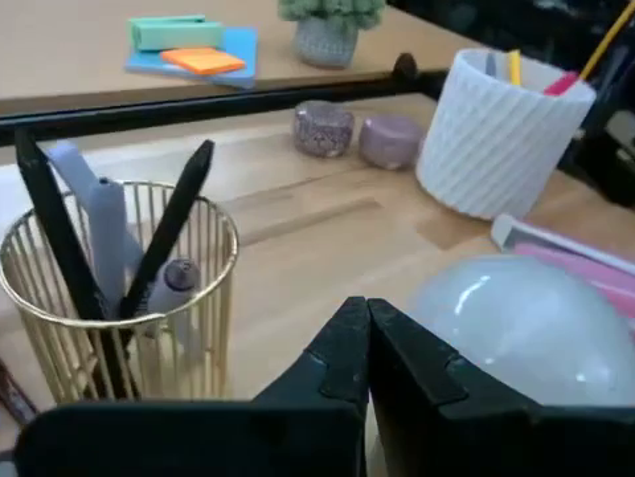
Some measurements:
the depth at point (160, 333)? 13.3 cm
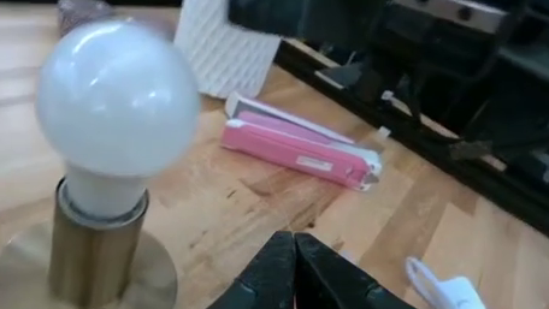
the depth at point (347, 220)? 36.9 cm
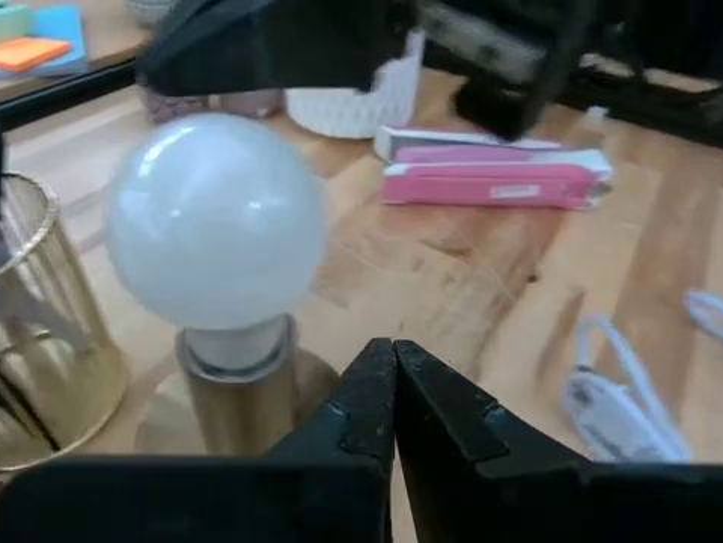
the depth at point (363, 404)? 7.2 cm
